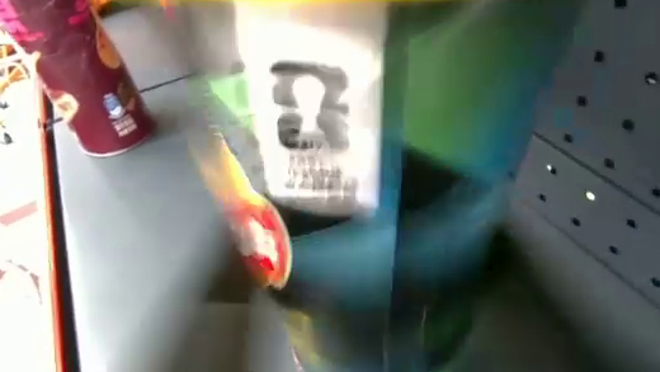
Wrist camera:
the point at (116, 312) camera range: 25.1 centimeters
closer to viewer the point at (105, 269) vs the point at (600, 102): The point at (600, 102)
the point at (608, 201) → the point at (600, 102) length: 5.6 centimeters
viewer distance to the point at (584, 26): 21.6 centimeters
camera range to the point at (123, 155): 35.7 centimeters
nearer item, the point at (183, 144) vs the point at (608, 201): The point at (608, 201)
